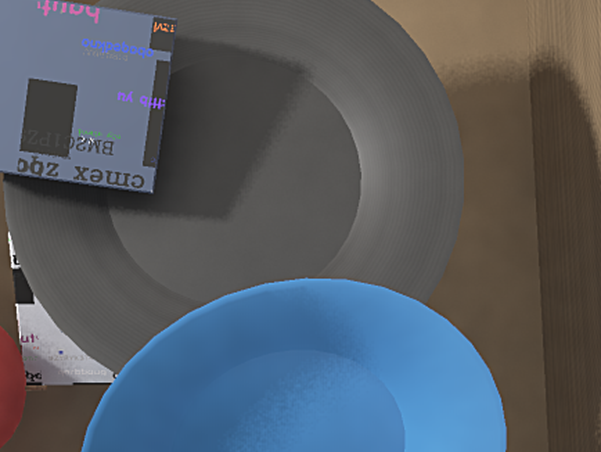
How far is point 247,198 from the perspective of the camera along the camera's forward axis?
45.9cm

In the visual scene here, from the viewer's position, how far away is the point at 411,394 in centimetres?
43.2

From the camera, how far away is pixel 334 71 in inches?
18.47

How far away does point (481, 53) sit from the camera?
0.613 m

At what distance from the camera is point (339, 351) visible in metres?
0.420

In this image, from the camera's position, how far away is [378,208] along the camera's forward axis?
45.7 cm

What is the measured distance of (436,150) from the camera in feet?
1.495

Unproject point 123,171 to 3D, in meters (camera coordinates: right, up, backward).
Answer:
(-0.074, 0.023, -0.428)

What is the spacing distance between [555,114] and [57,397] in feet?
1.023

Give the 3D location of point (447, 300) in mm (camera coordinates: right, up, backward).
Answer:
(83, -42, -589)

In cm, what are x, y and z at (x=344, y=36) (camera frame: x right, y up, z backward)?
(1.9, 8.5, -46.8)

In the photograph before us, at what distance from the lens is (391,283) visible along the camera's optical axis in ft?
1.458

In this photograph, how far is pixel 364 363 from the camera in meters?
0.425
